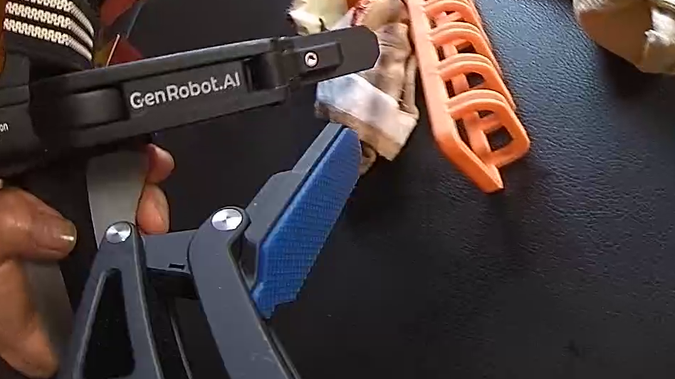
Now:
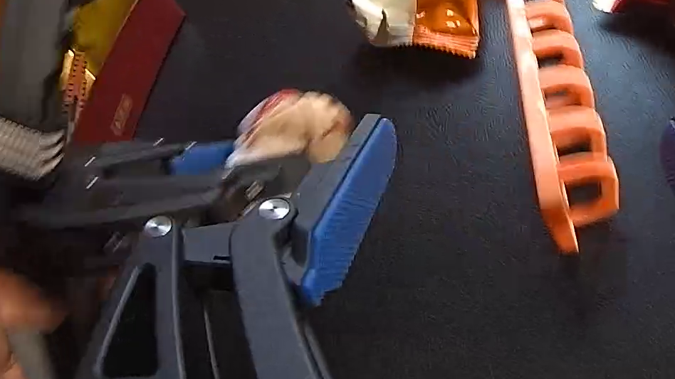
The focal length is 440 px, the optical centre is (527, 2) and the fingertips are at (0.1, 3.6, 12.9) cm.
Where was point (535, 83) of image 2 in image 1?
[429, 43]
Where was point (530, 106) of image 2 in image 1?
[425, 64]
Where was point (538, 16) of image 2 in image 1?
out of view
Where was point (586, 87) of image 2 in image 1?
[480, 38]
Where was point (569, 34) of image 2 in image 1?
out of view
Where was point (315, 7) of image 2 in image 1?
[264, 32]
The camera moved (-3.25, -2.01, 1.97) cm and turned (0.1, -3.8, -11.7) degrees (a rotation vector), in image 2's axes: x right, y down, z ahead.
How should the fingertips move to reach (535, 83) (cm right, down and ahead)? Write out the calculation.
Same point in image 1: (429, 43)
Lens distortion: small
Corrected for the turn = (429, 43) rotated by (-0.1, 3.8, 11.7) degrees = (453, 26)
Shift in x = 453 - 535 = -82 px
Pixels from centre = 453 - 527 = -74 px
Depth = (focal length × move right - pixels from centre × move ahead) / shift = (440 × (-3.25) - (-74) × 1.97) / (-82) = (-1430 - (-145.78)) / (-82) = -1284.22 / (-82) = 15.7 cm
Right of the camera = (x - centre x) × depth / focal length = (535 - 527) × 15.7 / 440 = 0.3 cm
Down from the camera = (y - centre y) × depth / focal length = (83 - 2) × 15.7 / 440 = 2.9 cm
Offset = (right, down, depth) - fingertips = (0.3, 2.9, 15.7) - (0.1, 3.6, 12.9) = (0.2, -0.7, 2.8) cm
Between the fingers? no
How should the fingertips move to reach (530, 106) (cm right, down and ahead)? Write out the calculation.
Same point in image 1: (425, 64)
Lens distortion: small
Corrected for the turn = (425, 64) rotated by (-0.1, 3.8, 11.7) degrees = (445, 45)
Shift in x = 445 - 530 = -85 px
Pixels from centre = 445 - 527 = -82 px
Depth = (focal length × move right - pixels from centre × move ahead) / shift = (440 × (-3.25) - (-82) × 1.97) / (-85) = (-1430 - (-161.54)) / (-85) = -1268.46 / (-85) = 14.9 cm
Right of the camera = (x - centre x) × depth / focal length = (530 - 527) × 14.9 / 440 = 0.1 cm
Down from the camera = (y - centre y) × depth / focal length = (106 - 2) × 14.9 / 440 = 3.5 cm
Offset = (right, down, depth) - fingertips = (0.1, 3.5, 14.9) - (0.1, 3.6, 12.9) = (0.0, -0.1, 2.0) cm
Between the fingers? no
